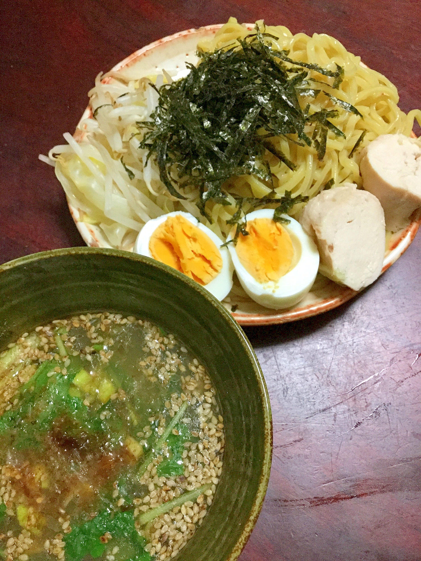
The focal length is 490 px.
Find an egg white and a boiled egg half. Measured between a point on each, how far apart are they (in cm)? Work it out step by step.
Egg white: at (290, 279), depth ≈ 25.6 cm
Boiled egg half: at (274, 260), depth ≈ 26.1 cm
Difference in the image plane ≈ 1.3 cm
Depth difference = 26.1 − 25.6 = 0.5 cm
Total distance = √(difference in the image plane² + depth difference²) = √(1.3² + 0.5²) = 1.4 cm
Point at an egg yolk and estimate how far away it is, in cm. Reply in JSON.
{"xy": [185, 249], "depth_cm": 26.1}
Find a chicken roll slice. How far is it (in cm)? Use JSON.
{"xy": [347, 234], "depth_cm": 26.0}
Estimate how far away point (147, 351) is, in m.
0.24
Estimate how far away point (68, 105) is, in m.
0.34
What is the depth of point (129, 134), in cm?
29.2
